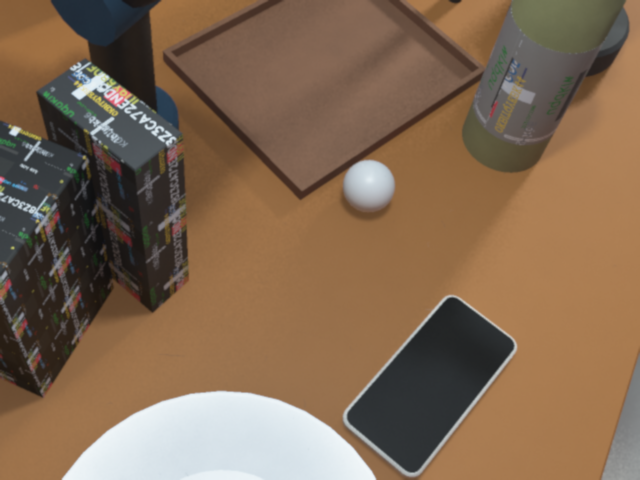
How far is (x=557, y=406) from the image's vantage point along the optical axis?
64.6 cm

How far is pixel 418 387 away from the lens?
63.2 cm

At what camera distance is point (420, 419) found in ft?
2.032

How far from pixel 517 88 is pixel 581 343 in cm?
20.7

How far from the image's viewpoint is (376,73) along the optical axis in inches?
31.43

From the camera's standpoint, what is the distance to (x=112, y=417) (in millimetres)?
604

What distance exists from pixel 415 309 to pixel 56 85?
31.9 centimetres

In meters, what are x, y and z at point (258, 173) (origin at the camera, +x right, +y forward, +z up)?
(-0.052, 0.728, 0.057)

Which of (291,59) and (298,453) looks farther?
(291,59)

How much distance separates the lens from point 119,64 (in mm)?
620

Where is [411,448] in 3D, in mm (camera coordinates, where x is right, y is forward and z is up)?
(65, 607, -148)

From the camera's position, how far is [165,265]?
0.612m

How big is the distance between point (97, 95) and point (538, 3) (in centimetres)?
31.5

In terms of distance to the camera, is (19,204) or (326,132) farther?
(326,132)

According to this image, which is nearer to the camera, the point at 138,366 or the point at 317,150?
the point at 138,366

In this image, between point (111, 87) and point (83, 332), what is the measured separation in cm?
19.9

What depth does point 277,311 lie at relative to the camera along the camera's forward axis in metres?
0.661
